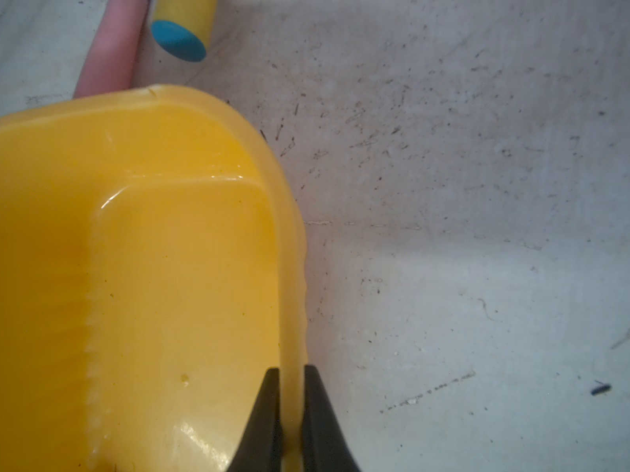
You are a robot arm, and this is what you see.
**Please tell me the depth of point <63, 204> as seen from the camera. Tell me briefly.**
Estimated at 13.8 cm.

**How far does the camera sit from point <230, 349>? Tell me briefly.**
About 14.9 cm from the camera.

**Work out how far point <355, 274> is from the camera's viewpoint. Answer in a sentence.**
It's 15.3 cm away.

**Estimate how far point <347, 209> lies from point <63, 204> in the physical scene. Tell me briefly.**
Close to 16.2 cm.

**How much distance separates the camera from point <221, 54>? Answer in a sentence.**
Its depth is about 14.9 cm.

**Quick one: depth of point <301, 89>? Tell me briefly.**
Around 14.4 cm.

